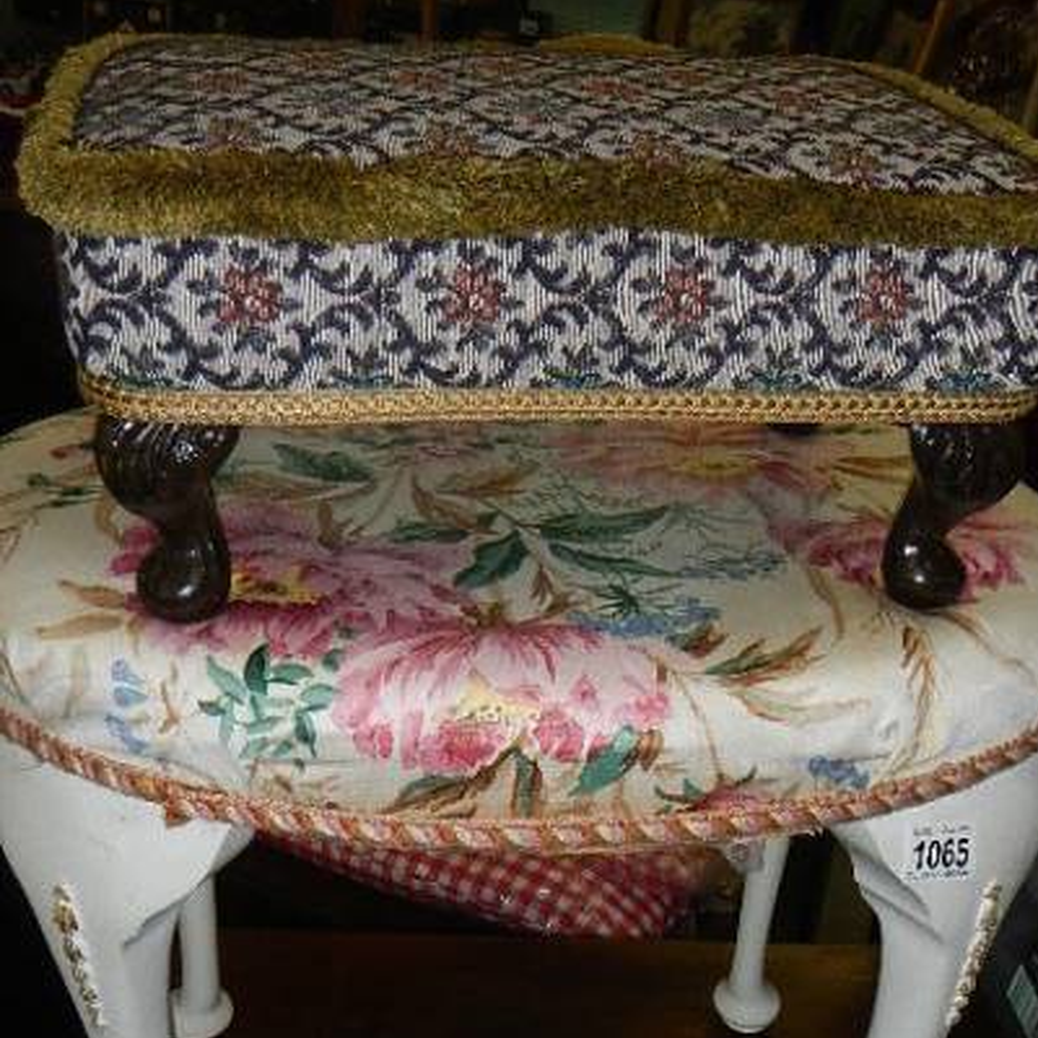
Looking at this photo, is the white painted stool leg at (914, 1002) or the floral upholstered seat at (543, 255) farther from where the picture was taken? The white painted stool leg is further.
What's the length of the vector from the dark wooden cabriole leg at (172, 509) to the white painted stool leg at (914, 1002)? About 35.8 cm apart.
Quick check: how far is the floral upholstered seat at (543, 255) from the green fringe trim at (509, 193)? 2.6 cm
